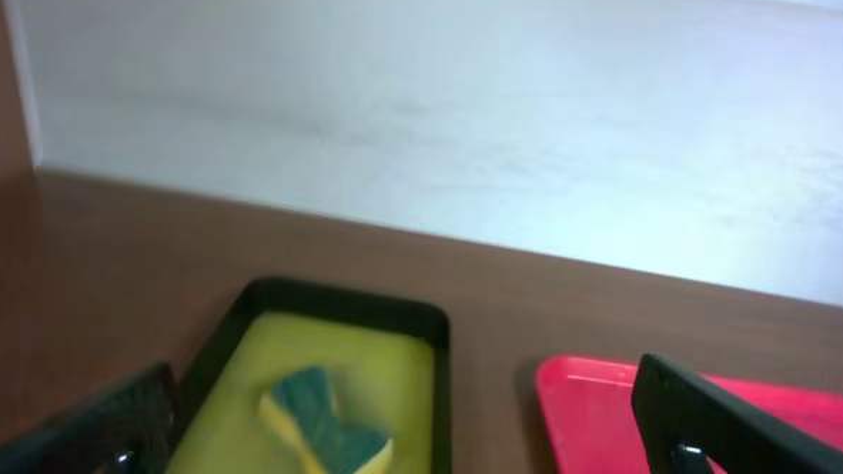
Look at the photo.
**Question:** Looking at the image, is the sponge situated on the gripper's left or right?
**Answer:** left

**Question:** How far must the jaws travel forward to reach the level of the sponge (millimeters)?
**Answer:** ~127mm

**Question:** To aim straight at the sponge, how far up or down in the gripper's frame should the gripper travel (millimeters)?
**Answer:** down 186mm

